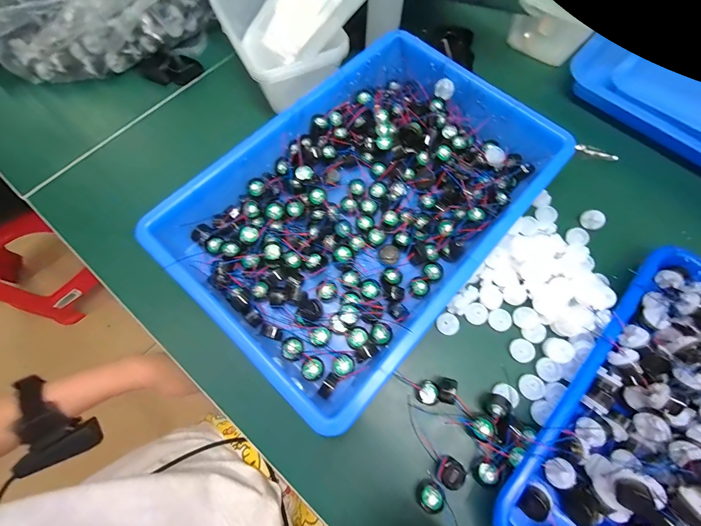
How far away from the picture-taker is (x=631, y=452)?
0.248 m

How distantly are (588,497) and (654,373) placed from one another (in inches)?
4.77

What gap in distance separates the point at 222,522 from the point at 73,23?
1.958 ft

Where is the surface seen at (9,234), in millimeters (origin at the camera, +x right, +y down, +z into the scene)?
(-816, -69, 724)

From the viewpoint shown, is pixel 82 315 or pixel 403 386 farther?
pixel 82 315

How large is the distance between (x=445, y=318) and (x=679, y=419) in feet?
0.652

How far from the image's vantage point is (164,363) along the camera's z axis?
0.402 m

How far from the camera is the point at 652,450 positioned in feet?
0.810

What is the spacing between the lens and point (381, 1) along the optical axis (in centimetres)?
36.2

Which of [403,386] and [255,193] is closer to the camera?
[403,386]

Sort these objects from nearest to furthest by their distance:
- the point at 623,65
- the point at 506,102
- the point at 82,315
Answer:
the point at 506,102 < the point at 623,65 < the point at 82,315

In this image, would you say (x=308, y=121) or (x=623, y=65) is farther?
(x=623, y=65)

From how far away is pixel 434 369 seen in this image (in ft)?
0.975

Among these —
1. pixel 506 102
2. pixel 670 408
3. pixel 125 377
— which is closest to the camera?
pixel 670 408

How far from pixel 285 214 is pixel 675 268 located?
399 mm

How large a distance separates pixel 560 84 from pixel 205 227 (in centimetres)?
51.8

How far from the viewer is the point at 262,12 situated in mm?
384

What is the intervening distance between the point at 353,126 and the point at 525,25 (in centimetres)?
33.0

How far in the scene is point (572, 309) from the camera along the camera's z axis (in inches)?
11.52

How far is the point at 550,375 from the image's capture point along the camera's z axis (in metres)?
0.282

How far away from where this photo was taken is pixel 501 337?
29.8 cm

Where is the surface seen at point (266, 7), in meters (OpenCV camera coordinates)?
(-0.105, -0.321, 0.381)

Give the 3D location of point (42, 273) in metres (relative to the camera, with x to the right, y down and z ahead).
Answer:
(-1.118, 0.038, 1.099)
